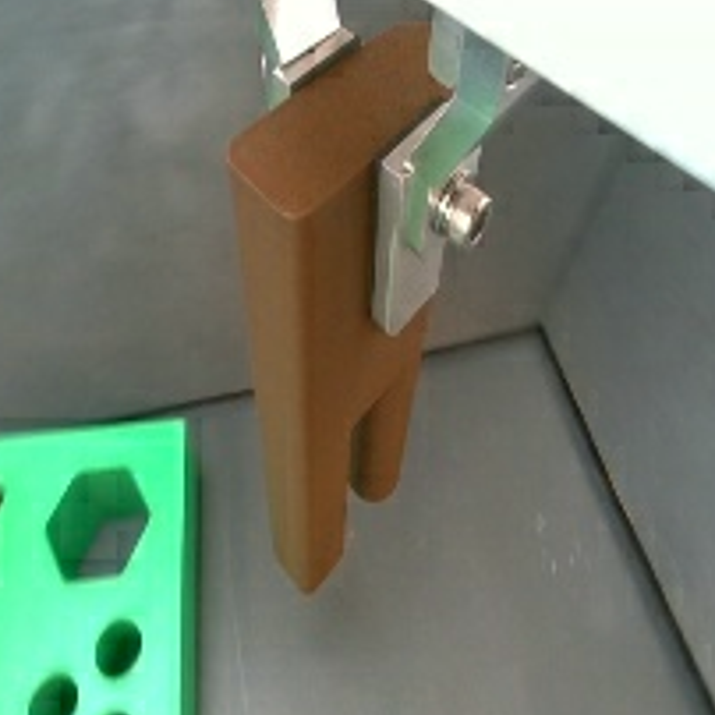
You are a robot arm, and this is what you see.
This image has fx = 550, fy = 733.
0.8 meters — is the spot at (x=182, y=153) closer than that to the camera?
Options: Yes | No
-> Yes
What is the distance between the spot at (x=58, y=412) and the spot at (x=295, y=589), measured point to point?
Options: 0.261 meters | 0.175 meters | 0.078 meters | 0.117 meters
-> 0.175 meters
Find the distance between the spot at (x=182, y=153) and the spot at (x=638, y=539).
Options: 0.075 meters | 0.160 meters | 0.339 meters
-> 0.339 meters
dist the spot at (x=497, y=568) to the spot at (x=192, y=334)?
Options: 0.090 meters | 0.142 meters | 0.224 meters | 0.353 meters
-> 0.224 meters
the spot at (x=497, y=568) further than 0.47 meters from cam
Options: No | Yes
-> No
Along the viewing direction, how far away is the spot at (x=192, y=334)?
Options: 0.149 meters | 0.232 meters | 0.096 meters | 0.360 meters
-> 0.360 meters
